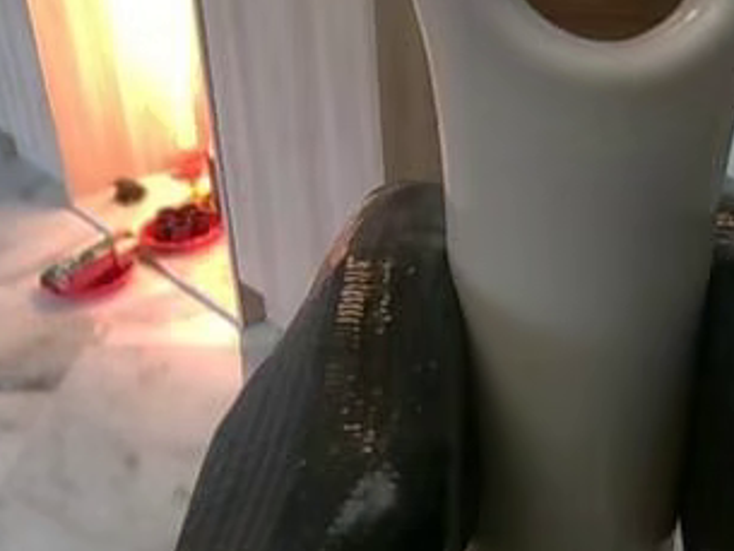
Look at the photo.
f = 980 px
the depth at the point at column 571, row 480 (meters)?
approx. 0.077 meters
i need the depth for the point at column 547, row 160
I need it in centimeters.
approx. 6.3 centimeters
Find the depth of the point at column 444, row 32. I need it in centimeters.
approx. 6.3 centimeters
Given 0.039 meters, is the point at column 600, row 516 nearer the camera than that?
nope
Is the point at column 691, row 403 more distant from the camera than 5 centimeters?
yep
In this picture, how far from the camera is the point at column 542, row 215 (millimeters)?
approx. 65 millimeters
